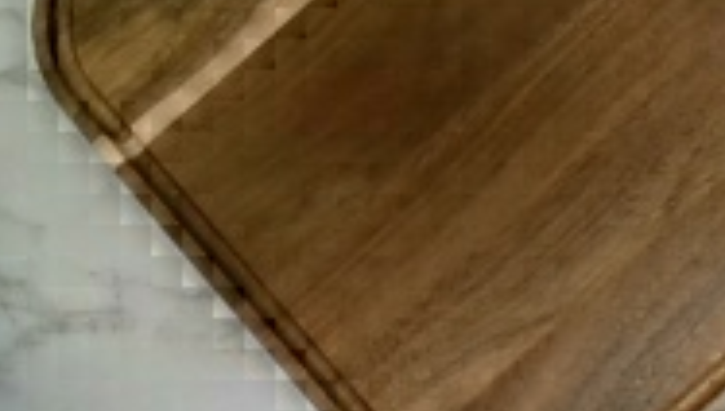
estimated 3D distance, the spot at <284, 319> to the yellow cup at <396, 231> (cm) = Not in this picture
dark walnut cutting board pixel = <626, 149>
